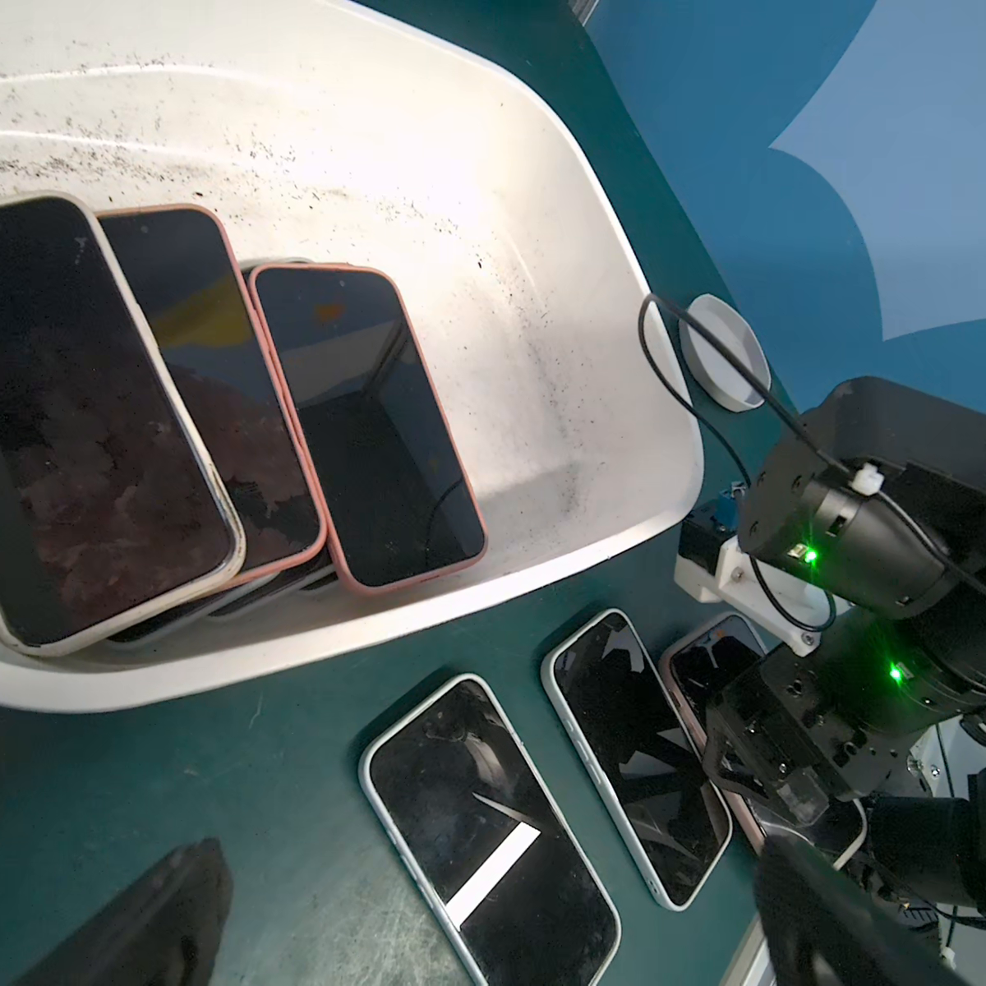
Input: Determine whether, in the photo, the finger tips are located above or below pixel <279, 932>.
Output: Above
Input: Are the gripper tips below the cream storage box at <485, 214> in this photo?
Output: Yes
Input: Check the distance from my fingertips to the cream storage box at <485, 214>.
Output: Approximately 37.6cm
